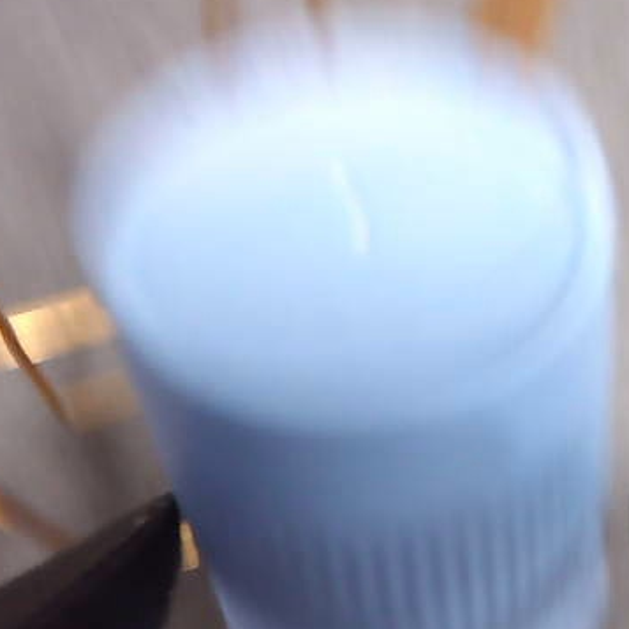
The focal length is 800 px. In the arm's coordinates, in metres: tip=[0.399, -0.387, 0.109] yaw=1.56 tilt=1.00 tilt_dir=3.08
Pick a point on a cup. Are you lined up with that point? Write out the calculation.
Cup: at (363, 370)
Spot straight below the gripper: (410, 517)
Error right in the image ≈ -0.009 m
Error up in the image ≈ -0.006 m, after correcting for the viewing angle (in raw pixels, the point is above the landing spot)
Image right, in the arm's axes = (cos(yaw), sin(yaw)) = (cos(1.56), sin(1.56)) = (0.011, 1.000)
Image up, in the arm's axes = (-sin(yaw), cos(yaw)) = (-1.000, 0.011)
Move = error right × image right + error up × image up = -0.009 × (0.011, 1.000) + (-0.006) × (-1.000, 0.011) = (0.006, -0.009) m
New position = tip + move = (0.399, -0.387) + (0.006, -0.009) = (0.405, -0.396) m
Length of the move = √(0.006² + (-0.009)²) = 0.011 m
Lined up (within 0.02 m)? 0.011 < 0.02, so yes
